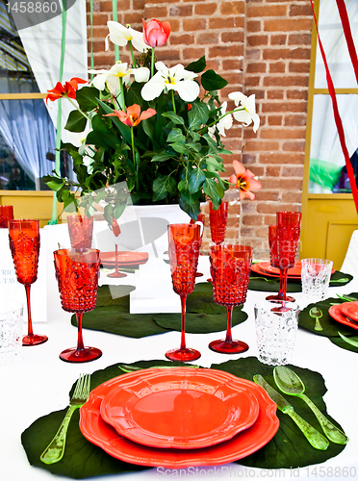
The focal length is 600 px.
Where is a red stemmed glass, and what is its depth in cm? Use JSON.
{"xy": [184, 276], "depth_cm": 112.9}
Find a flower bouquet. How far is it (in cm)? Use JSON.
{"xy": [147, 130], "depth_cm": 134.7}
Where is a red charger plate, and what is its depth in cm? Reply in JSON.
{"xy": [170, 454], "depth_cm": 77.8}
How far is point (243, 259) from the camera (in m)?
1.14
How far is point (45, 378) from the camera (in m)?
1.02
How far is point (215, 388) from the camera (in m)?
0.93
